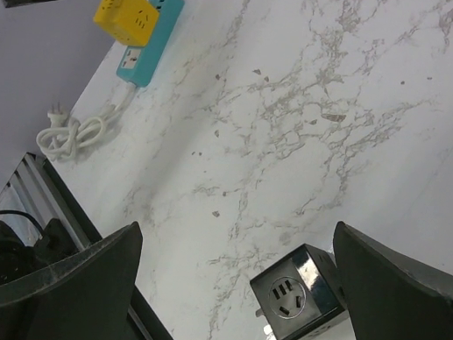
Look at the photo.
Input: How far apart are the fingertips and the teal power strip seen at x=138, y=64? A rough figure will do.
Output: Estimated at 0.45 m.
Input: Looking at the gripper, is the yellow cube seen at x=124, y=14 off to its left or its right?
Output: Left.
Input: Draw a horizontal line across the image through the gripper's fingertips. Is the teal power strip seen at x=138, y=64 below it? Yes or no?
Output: No.
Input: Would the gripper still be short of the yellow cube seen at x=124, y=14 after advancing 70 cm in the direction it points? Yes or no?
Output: no
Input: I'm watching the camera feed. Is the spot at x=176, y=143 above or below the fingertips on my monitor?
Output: In the photo, the spot at x=176, y=143 is above the fingertips.
